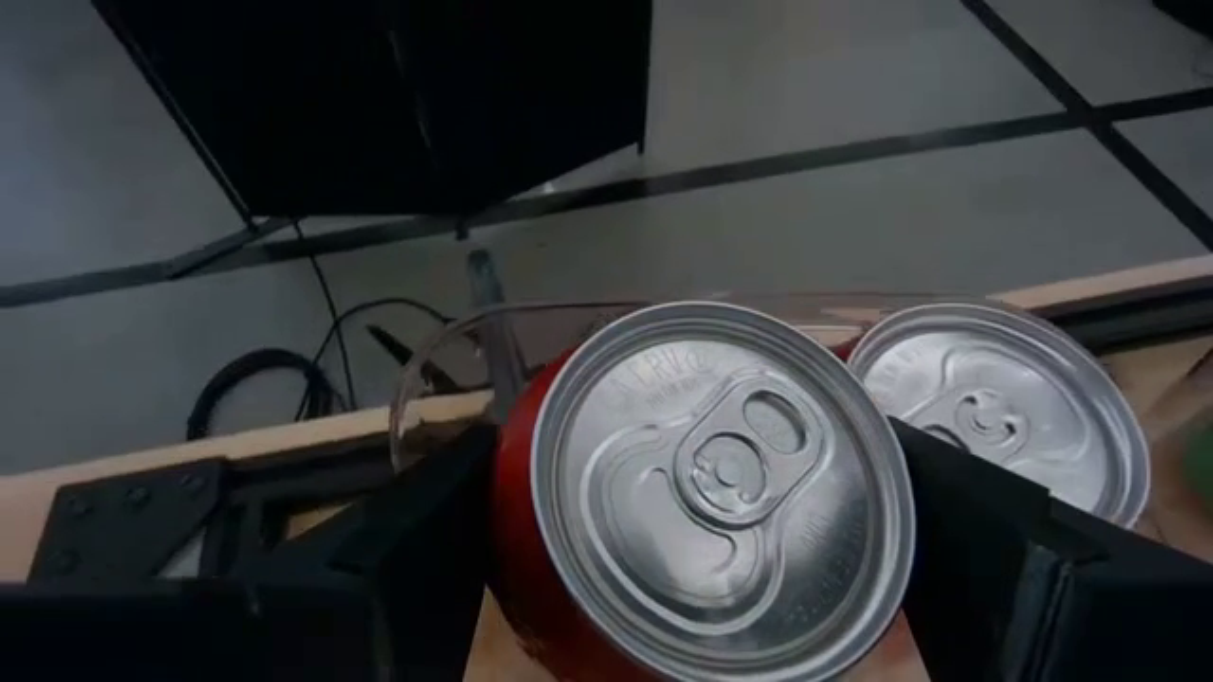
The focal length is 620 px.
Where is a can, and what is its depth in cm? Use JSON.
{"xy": [723, 495], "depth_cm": 8.3}
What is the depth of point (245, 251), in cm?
150.6
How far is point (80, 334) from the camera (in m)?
1.379
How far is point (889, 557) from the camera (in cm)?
8.1
